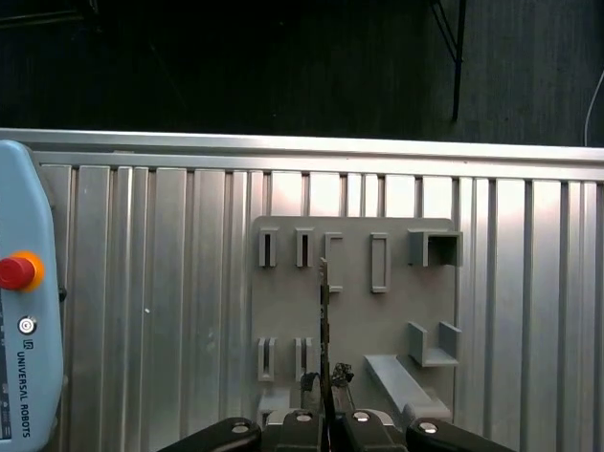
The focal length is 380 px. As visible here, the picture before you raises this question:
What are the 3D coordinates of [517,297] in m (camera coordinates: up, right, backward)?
(-0.076, 0.226, -0.396)

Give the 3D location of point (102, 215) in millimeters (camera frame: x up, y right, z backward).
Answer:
(11, -202, -382)

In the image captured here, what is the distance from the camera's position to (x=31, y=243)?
0.340m

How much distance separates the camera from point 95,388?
1.246 ft

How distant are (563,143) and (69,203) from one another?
4.767 ft

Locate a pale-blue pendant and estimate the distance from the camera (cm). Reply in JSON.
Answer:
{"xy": [28, 399], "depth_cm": 34.0}

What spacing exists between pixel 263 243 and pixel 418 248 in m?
0.148

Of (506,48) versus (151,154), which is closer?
(151,154)

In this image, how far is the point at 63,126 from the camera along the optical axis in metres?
1.191

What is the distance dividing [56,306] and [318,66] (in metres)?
1.105

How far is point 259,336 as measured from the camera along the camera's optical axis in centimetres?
38.1

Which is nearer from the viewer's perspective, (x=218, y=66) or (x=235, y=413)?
(x=235, y=413)

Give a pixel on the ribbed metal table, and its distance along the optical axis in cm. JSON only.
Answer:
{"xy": [167, 283], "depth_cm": 38.4}

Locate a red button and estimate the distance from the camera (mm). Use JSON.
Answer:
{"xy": [13, 270], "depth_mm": 322}

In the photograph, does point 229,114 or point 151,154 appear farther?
point 229,114

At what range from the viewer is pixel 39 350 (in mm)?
339

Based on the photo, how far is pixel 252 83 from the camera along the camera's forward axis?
122.1 centimetres

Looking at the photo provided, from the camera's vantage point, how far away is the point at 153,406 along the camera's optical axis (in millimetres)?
381

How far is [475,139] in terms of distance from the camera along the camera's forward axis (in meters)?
1.256

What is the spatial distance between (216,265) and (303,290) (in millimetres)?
92

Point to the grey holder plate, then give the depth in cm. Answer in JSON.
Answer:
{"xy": [377, 326], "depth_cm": 38.5}
